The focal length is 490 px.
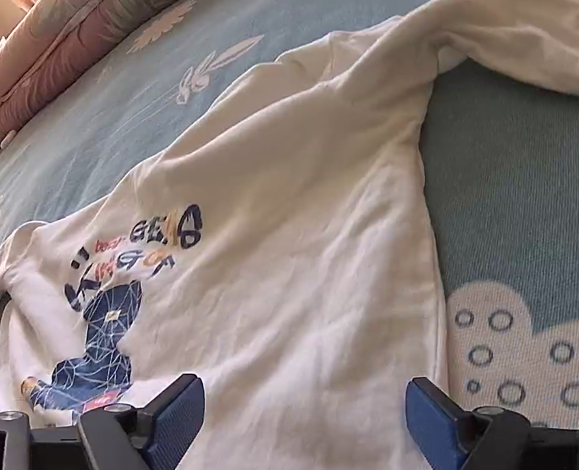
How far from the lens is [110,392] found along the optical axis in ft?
0.844

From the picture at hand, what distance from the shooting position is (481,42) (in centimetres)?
22.4

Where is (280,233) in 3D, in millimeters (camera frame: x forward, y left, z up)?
(252, 5, 1)

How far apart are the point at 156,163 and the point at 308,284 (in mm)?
169

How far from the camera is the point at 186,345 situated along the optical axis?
0.808 feet

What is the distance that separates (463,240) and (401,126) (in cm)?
7.1

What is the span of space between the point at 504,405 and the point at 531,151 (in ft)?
0.359

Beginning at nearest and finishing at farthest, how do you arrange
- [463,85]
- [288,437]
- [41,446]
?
[41,446]
[288,437]
[463,85]

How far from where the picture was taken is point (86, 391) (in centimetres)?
27.2

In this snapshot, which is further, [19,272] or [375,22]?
[19,272]

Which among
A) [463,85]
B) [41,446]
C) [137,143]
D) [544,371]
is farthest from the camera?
[137,143]

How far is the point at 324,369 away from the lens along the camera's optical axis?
0.621 ft

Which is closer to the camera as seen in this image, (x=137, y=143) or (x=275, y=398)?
(x=275, y=398)

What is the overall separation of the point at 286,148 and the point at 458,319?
137mm

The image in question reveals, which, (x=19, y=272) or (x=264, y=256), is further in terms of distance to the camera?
(x=19, y=272)

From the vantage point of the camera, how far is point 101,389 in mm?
265

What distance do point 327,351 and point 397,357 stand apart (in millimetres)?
31

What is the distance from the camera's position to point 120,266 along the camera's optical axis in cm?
32.7

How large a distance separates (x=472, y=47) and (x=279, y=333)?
0.169 metres

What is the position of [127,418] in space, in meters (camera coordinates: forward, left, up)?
(0.095, 0.034, -0.038)

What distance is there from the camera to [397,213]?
207 millimetres

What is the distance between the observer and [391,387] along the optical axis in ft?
0.546

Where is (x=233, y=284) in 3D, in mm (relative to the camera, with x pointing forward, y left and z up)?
(252, 28, -25)
